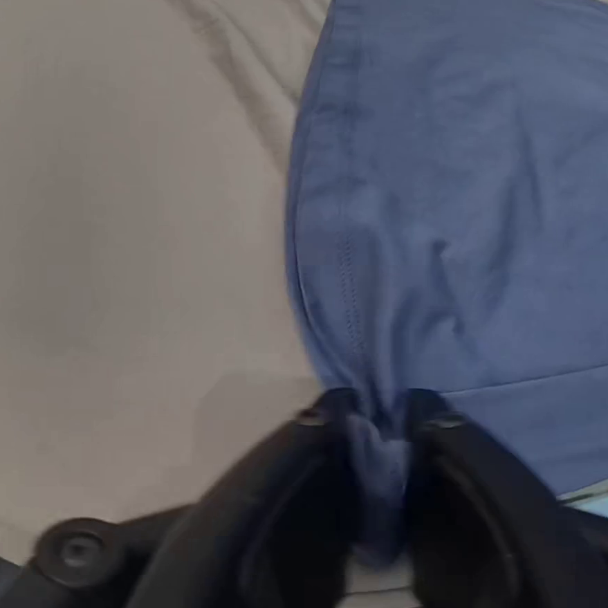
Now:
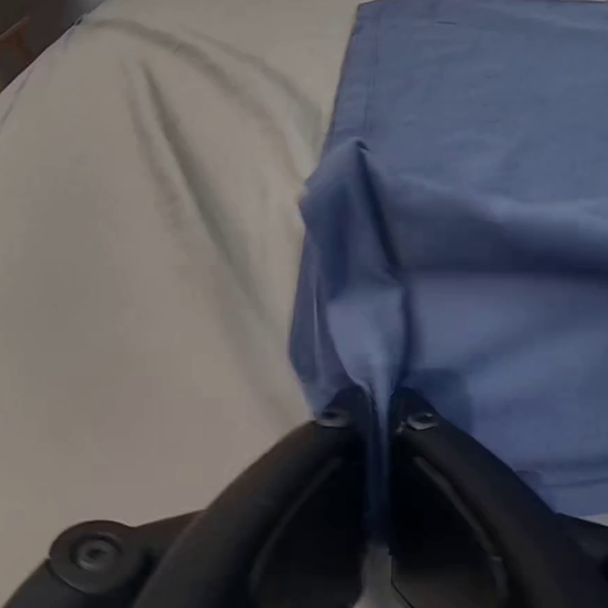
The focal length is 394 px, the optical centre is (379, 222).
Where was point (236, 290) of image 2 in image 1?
[269, 66]
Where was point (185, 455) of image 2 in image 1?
[227, 139]
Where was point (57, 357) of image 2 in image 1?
[102, 107]
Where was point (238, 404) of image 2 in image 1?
[272, 112]
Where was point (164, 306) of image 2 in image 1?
[211, 72]
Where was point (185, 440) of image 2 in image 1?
[228, 132]
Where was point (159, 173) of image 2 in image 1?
[196, 14]
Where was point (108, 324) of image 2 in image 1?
[157, 84]
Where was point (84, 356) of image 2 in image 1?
[133, 102]
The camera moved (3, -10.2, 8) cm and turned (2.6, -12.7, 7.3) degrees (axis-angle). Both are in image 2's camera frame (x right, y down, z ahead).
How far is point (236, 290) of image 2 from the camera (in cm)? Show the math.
Same point in image 1: (269, 66)
Lens distortion: too large to triangulate
Depth by eye ≈ 14.7 cm
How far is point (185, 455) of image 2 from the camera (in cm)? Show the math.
Same point in image 1: (227, 139)
Lens distortion: too large to triangulate
Depth by eye ≈ 10.8 cm
